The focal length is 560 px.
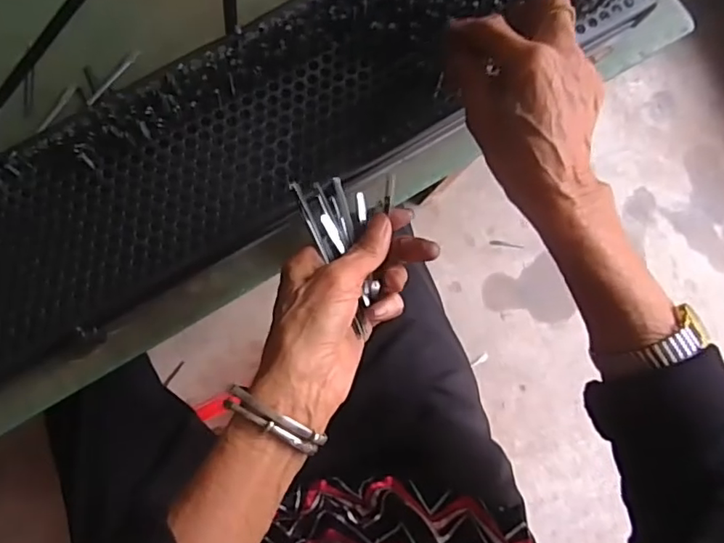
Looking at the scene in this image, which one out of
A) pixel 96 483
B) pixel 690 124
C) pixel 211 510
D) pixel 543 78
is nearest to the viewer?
pixel 211 510

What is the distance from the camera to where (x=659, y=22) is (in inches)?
21.97

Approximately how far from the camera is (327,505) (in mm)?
439

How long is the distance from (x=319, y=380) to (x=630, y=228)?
1.09 metres

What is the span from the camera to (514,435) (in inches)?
43.50

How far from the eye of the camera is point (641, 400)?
0.39 m

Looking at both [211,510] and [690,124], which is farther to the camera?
[690,124]

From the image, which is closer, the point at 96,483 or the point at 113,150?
the point at 113,150

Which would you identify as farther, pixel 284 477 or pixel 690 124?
pixel 690 124

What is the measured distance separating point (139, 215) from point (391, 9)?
0.24 meters

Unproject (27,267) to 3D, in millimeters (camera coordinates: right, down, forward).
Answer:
(-245, -3, 374)

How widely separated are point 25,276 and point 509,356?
928mm

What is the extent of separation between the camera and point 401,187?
0.49 m

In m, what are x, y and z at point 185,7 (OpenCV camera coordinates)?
(-0.162, -0.238, 0.490)

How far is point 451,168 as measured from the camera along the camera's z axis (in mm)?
495

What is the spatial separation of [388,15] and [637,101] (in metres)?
1.07

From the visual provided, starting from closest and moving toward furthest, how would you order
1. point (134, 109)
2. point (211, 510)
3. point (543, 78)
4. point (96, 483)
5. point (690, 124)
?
point (211, 510)
point (543, 78)
point (134, 109)
point (96, 483)
point (690, 124)

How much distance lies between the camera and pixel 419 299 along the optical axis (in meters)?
0.55

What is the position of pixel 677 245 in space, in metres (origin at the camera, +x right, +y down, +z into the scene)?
(0.628, -0.051, 1.267)

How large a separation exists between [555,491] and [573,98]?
903 millimetres

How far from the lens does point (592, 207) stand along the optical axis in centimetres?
36.4

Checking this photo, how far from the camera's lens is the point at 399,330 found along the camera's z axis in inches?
20.41

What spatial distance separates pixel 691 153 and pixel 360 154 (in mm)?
1110
